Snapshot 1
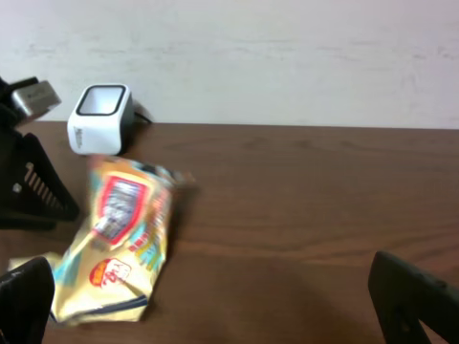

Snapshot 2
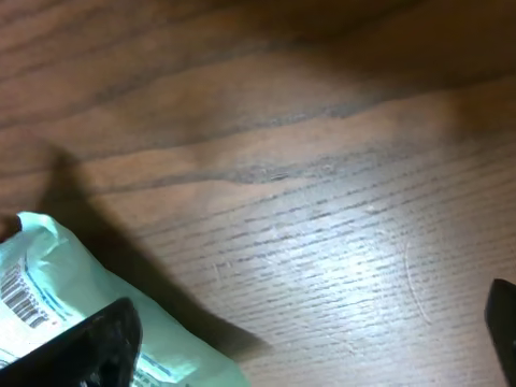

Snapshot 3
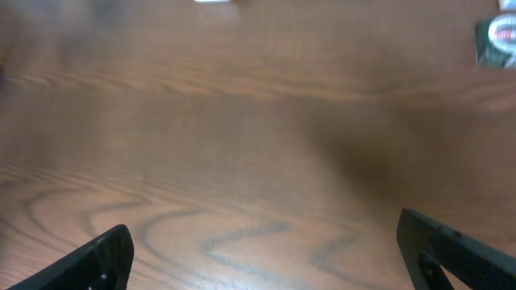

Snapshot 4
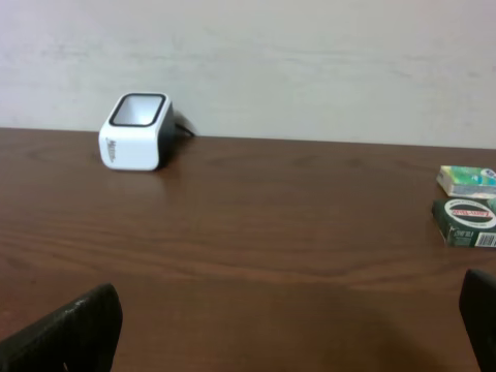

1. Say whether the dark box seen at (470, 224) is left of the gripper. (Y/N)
N
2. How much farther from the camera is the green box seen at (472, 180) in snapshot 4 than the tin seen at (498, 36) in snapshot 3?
4.3 inches
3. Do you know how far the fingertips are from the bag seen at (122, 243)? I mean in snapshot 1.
approx. 7.7 inches
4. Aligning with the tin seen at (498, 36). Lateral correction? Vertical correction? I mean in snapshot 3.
right by 12.4 inches, then up by 2.3 inches
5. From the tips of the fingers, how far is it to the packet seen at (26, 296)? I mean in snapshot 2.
approx. 3.9 inches
